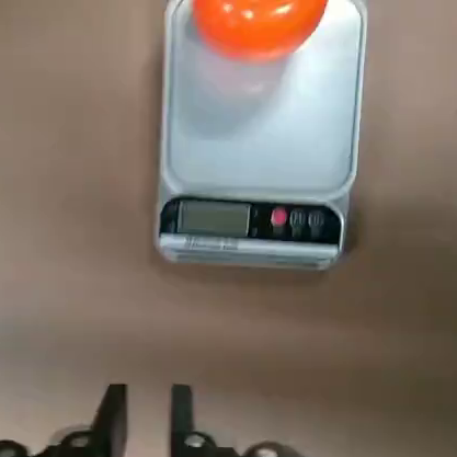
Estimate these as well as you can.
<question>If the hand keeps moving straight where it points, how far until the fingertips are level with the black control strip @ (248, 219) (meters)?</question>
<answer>Something like 0.187 meters.</answer>
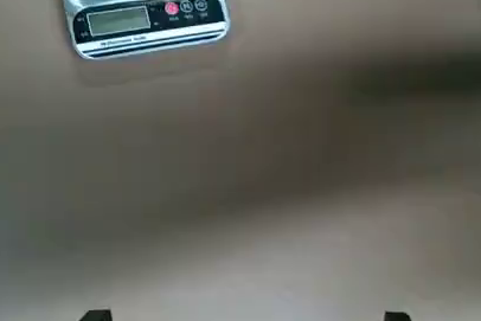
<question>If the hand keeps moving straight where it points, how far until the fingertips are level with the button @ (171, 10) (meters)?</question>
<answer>Something like 0.306 meters.</answer>
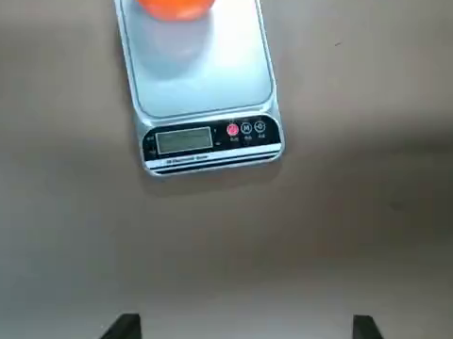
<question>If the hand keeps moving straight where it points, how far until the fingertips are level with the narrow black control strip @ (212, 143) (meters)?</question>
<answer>Something like 0.233 meters.</answer>
